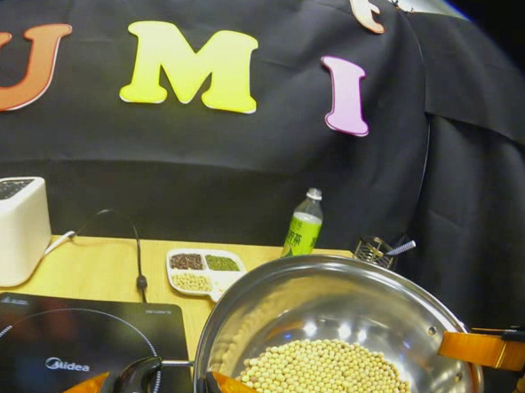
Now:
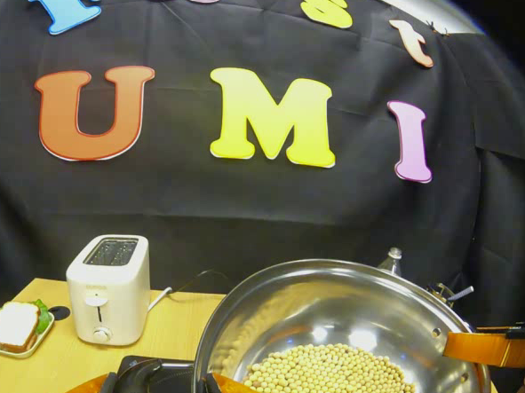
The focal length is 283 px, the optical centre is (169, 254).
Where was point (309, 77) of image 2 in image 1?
[234, 30]
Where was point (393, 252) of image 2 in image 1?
[313, 192]
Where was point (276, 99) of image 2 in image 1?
[195, 48]
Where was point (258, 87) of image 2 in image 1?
[176, 37]
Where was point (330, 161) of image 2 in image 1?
[250, 107]
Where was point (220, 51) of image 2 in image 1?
[142, 7]
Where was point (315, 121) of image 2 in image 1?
[236, 70]
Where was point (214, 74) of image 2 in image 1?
[132, 27]
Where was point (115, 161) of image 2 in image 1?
[24, 110]
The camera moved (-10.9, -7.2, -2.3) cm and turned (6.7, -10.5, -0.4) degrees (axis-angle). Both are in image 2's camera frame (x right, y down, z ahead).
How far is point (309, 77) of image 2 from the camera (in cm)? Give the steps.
In image 1: (234, 30)
Lens distortion: too large to triangulate
Depth ≈ 55.2 cm
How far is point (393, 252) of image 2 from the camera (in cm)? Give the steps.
In image 1: (313, 192)
Lens distortion: too large to triangulate
Depth ≈ 45.1 cm
